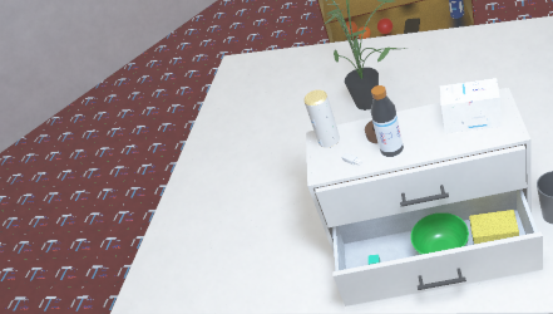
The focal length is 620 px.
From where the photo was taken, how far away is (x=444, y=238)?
1468mm

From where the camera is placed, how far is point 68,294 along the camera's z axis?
273.5cm

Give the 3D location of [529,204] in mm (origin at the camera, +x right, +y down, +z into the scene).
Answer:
(594, 109, 1389)

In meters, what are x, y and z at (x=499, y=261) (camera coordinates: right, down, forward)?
(0.493, 0.231, 1.309)

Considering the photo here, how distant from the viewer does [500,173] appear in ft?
4.30

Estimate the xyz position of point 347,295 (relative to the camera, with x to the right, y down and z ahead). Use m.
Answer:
(0.164, 0.319, 1.394)

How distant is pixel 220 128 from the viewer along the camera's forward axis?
2.10 metres

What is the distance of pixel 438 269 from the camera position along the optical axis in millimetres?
1327

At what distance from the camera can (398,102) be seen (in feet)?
6.32

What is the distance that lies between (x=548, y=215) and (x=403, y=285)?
0.39m

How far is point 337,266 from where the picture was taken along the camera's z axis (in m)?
1.39

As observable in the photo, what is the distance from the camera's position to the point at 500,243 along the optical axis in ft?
4.16

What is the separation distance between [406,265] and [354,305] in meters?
0.19

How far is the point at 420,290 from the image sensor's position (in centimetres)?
138.1
